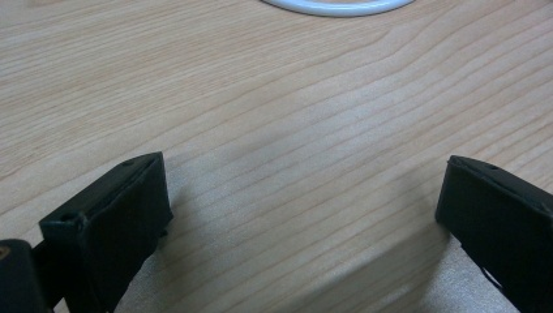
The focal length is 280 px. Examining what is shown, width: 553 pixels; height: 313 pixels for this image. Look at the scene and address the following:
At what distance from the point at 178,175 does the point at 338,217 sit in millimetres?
60

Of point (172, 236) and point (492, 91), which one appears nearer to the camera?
point (172, 236)

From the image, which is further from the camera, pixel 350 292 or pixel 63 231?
pixel 350 292

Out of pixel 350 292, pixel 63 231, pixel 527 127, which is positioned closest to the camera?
pixel 63 231

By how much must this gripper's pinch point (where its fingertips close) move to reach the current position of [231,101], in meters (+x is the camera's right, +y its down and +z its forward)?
(-0.028, -0.031, 0.004)

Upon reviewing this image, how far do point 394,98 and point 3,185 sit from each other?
153mm

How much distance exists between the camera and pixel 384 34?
0.436 feet

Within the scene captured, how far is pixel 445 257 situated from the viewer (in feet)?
0.304

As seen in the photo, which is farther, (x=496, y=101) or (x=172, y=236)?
(x=496, y=101)

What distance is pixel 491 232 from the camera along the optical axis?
6.5 centimetres

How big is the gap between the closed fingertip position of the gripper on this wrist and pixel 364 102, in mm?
40

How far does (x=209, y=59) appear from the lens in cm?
12.7

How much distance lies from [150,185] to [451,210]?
0.263 ft

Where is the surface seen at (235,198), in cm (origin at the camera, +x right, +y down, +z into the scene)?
(-1.5, 1.5, 10.0)

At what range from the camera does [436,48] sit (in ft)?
0.424

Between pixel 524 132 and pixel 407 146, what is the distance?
1.88 inches

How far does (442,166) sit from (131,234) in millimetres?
105

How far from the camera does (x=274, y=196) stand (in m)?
0.101

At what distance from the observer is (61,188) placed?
10.2cm

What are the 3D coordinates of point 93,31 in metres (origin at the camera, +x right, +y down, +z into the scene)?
(-0.087, -0.059, 0.134)

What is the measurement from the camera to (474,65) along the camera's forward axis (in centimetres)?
12.5

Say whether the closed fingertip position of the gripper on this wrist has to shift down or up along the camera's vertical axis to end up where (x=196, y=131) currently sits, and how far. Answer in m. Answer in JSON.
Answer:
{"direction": "up", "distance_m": 0.018}

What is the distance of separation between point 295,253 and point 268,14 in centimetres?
11.2

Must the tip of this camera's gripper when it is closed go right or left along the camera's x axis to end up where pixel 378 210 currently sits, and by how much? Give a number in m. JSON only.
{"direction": "right", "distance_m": 0.026}

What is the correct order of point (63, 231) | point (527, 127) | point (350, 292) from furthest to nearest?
point (527, 127)
point (350, 292)
point (63, 231)

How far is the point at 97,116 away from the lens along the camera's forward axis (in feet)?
0.375

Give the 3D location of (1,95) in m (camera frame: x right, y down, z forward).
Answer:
(-0.116, -0.026, 0.118)
